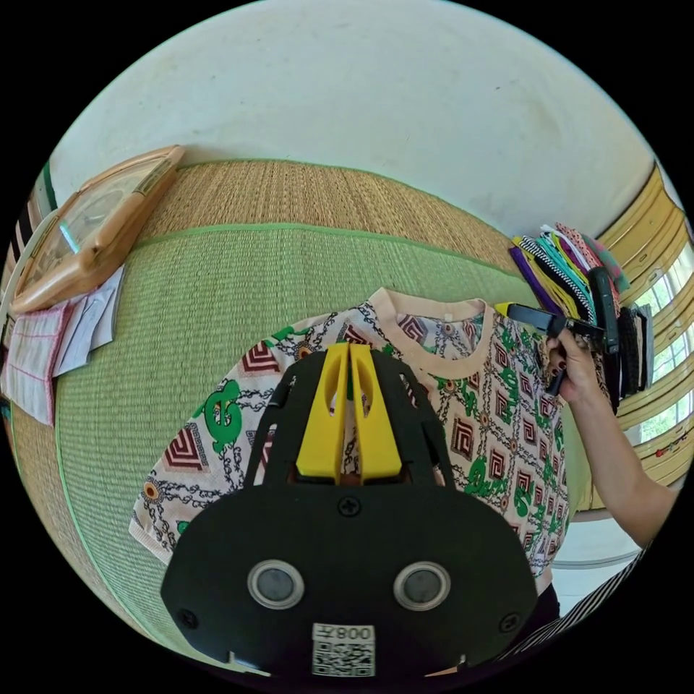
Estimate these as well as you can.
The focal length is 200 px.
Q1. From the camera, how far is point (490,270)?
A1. 511 millimeters

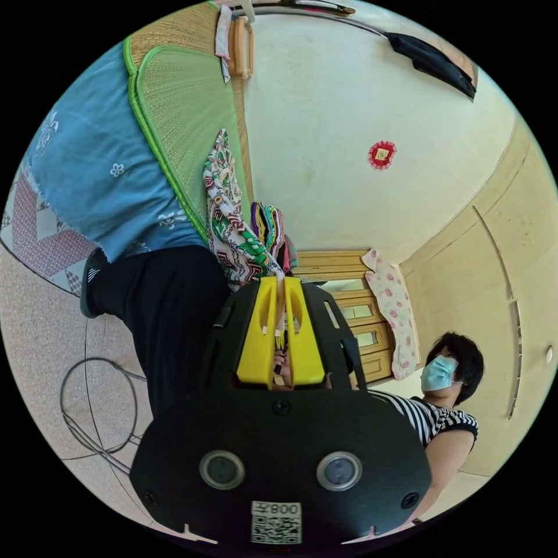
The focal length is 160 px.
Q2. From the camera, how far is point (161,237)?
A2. 397 millimeters

